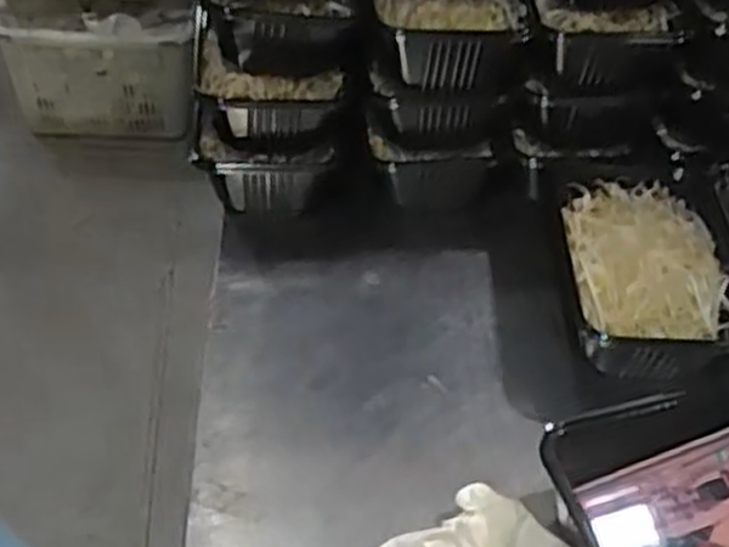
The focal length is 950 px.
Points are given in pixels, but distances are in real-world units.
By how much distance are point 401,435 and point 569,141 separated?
280 mm

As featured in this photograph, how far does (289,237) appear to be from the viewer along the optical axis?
0.826 m

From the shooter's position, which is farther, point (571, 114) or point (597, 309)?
point (571, 114)

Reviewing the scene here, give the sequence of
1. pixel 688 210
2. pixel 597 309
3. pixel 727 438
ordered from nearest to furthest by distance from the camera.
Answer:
pixel 727 438, pixel 597 309, pixel 688 210

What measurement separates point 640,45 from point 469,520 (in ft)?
1.166

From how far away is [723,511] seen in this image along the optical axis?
56.1cm

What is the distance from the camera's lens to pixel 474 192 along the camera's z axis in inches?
30.77

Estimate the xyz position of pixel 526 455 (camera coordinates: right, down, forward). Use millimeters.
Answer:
(106, 118, 630)

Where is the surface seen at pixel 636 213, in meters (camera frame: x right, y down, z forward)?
(0.201, -0.045, 0.697)

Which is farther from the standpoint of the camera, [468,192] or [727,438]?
[468,192]

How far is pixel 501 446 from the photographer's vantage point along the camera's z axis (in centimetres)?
63.7

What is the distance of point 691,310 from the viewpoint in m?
0.650

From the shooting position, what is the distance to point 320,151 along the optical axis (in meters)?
0.740

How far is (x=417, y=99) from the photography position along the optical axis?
66.8 cm

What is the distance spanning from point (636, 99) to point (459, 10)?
164mm

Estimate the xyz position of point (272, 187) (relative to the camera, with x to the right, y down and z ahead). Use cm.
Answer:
(-7.7, -7.2, 78.7)

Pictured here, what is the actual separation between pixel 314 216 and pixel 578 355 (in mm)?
250

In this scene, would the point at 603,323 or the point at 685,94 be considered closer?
the point at 603,323

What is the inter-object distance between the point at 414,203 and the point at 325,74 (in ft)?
0.463

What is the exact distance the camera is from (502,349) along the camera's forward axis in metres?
0.726

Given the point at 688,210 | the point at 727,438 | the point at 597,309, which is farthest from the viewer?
the point at 688,210

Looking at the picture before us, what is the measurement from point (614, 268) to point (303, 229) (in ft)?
0.902

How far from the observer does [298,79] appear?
0.705 metres
